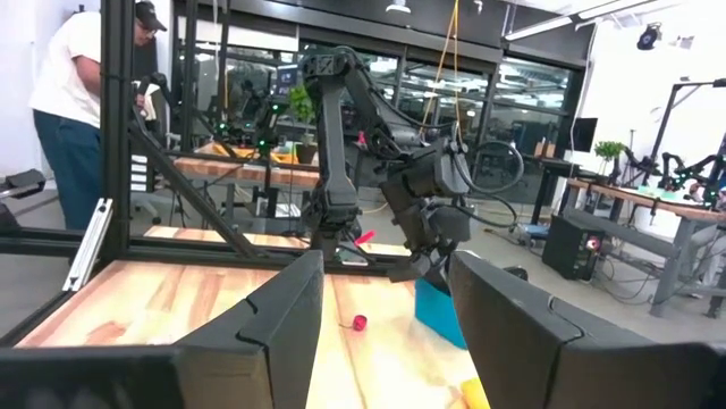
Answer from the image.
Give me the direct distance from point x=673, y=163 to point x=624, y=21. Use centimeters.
227.8
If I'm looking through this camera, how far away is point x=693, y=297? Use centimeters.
332.5
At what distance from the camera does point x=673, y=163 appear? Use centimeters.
342.6
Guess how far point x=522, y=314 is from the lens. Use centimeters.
7.0
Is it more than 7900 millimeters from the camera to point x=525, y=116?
no
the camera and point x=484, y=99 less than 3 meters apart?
no
